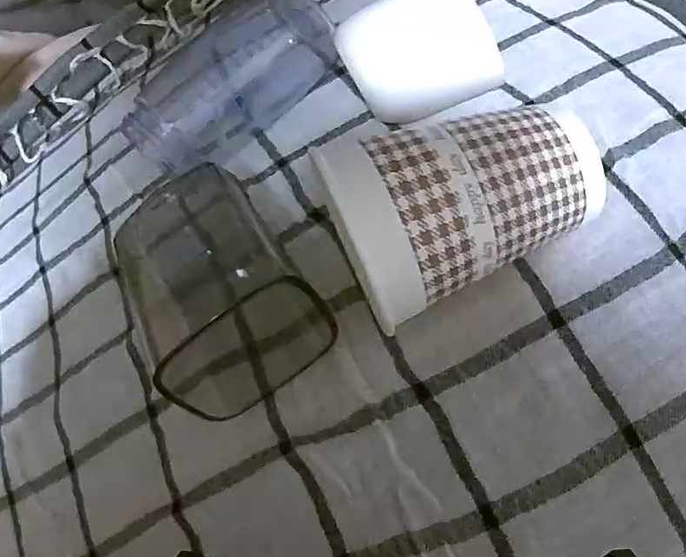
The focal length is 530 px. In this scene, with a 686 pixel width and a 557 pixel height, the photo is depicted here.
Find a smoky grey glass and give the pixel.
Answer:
[222,294]

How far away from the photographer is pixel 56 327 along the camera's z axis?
0.30m

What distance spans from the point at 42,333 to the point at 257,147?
0.569ft

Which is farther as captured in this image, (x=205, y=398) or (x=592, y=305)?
(x=205, y=398)

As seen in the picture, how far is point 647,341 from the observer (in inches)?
6.66

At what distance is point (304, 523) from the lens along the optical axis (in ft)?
0.59

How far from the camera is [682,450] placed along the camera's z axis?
5.72 inches

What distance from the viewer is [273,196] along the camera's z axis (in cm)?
27.3

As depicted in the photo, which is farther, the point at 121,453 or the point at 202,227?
the point at 121,453

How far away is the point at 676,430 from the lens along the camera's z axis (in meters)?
0.15

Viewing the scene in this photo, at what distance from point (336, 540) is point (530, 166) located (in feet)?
0.48

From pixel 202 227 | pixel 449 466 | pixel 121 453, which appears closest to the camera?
pixel 449 466

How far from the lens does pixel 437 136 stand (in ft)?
0.56

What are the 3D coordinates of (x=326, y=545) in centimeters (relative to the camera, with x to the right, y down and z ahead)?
(-0.8, 9.4, 17.3)

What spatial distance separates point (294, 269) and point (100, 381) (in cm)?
14.2

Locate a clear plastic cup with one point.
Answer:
[231,75]

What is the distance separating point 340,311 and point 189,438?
8.5cm

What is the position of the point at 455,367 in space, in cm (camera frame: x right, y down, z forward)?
(4.1, 3.2, 19.1)

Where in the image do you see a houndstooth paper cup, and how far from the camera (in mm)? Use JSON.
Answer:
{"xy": [466, 206], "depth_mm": 163}

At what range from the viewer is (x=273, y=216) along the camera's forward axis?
0.27m

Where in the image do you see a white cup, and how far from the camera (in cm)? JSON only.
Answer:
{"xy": [421, 47], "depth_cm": 22.2}
